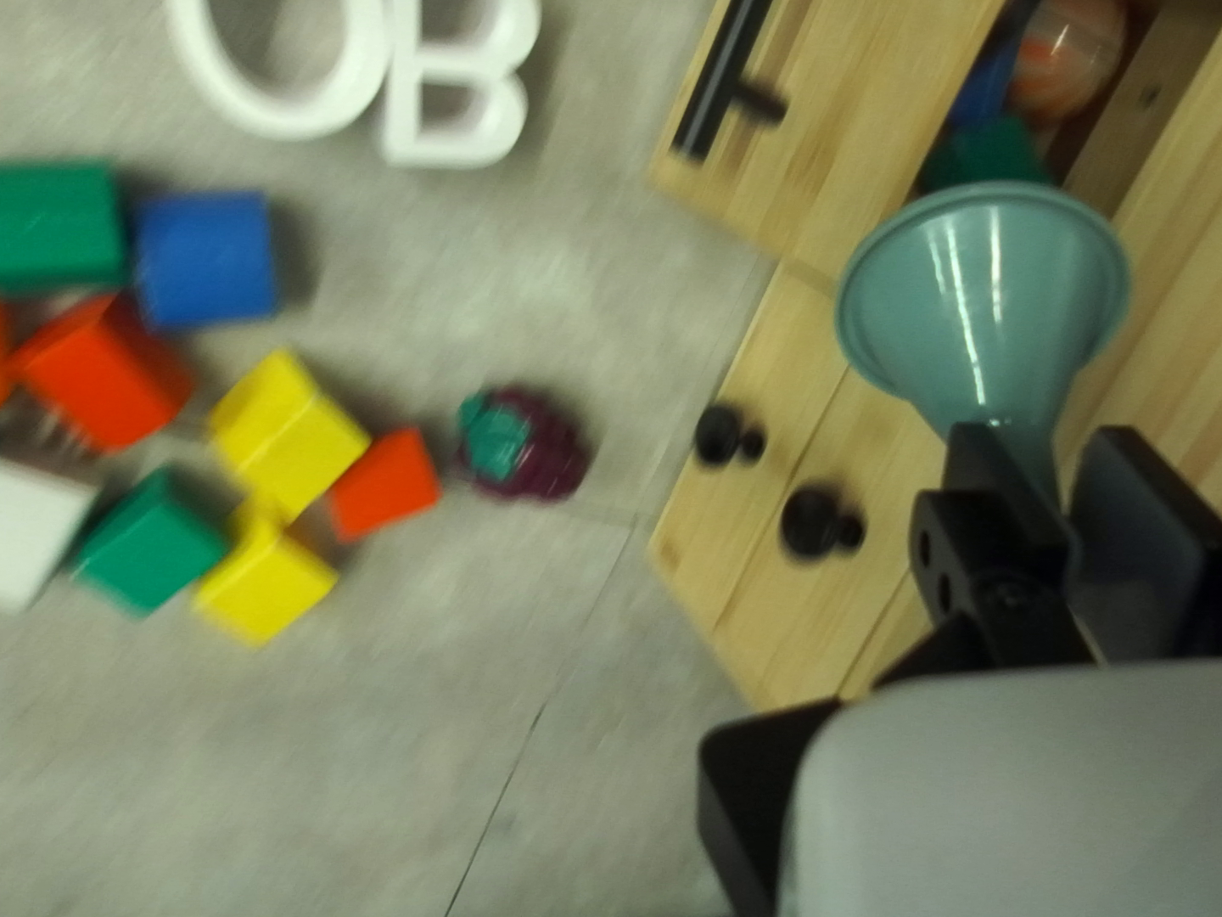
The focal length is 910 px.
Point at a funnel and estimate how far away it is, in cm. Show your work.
Location: (982, 279)
Edges: (927, 423), (1058, 191)
Size in pixels = sqrt((1058 - 927)**2 + (423 - 191)**2) = 266 px
Physical size ~ 4.7 cm
Depth = focal length * physical size / size in pixels = 910 * 4.7 / 266 = 16.1 cm
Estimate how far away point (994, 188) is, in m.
0.163
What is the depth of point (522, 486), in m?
0.377
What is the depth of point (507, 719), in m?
0.497
